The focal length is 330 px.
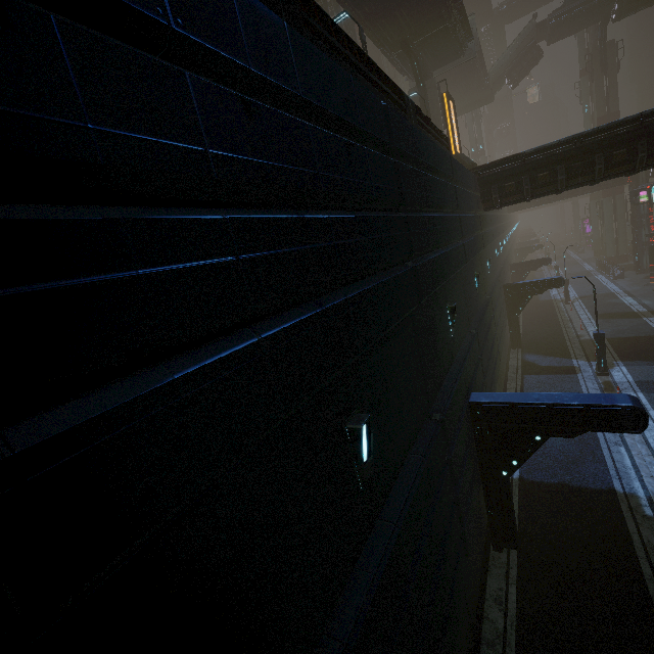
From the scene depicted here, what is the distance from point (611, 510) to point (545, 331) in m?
19.4

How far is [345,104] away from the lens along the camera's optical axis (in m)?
4.25

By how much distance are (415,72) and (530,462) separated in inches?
1066

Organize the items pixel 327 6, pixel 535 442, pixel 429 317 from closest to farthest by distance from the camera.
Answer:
pixel 429 317 < pixel 535 442 < pixel 327 6

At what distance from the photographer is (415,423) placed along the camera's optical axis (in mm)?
5910

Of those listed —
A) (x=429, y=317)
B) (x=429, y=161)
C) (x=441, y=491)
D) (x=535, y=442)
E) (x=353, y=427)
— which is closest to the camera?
(x=353, y=427)

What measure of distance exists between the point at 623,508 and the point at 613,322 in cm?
2050

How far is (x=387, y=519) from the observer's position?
14.6 feet

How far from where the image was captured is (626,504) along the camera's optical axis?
10328 mm

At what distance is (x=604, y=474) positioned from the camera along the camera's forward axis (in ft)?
38.1

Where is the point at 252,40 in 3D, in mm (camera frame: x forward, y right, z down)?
(2803, -635, -2457)

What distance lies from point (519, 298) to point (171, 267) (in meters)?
26.1

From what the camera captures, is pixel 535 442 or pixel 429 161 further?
pixel 535 442

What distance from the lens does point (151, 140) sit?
193 centimetres

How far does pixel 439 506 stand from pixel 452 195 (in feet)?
28.1

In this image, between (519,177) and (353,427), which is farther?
(519,177)

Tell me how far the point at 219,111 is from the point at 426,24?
92.0 feet

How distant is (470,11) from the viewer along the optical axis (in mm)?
50219

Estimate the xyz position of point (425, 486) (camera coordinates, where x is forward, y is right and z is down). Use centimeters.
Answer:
(540, 163, 264)

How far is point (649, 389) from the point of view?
1580 centimetres

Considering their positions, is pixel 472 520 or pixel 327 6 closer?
pixel 472 520

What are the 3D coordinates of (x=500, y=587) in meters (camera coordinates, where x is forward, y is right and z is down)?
(8.86, 4.69, 7.05)

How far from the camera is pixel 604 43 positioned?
39031 mm
